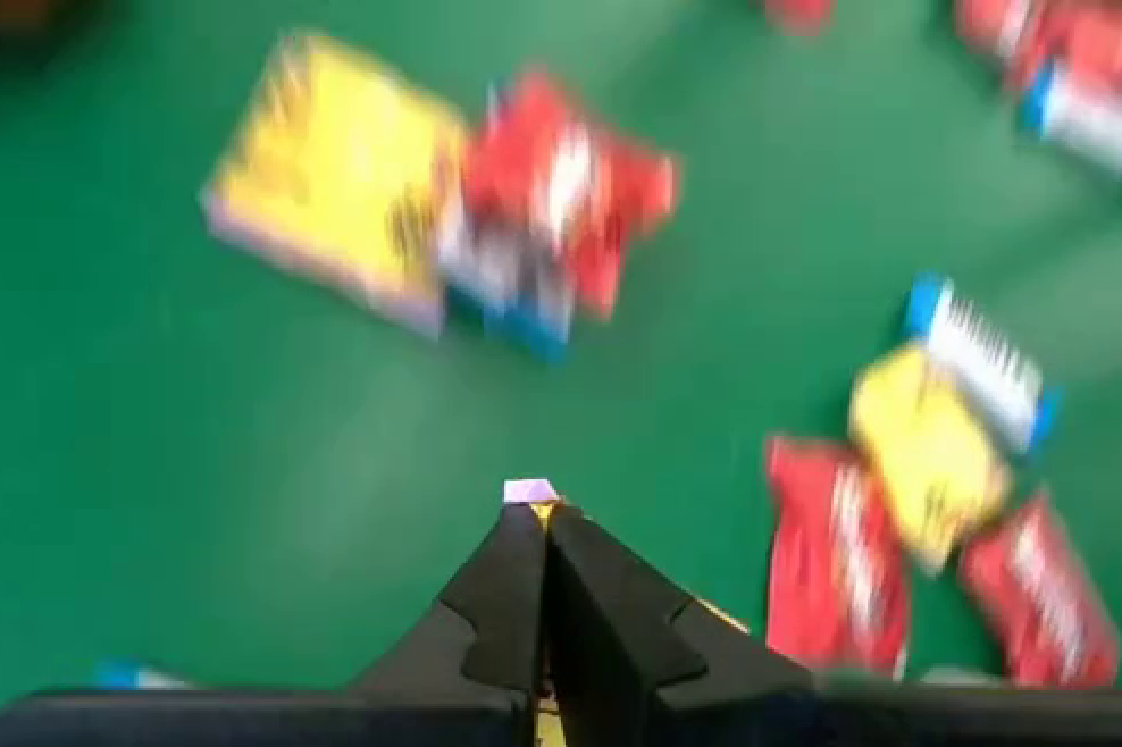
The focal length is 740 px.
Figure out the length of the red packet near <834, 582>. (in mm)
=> Looks like 87 mm.
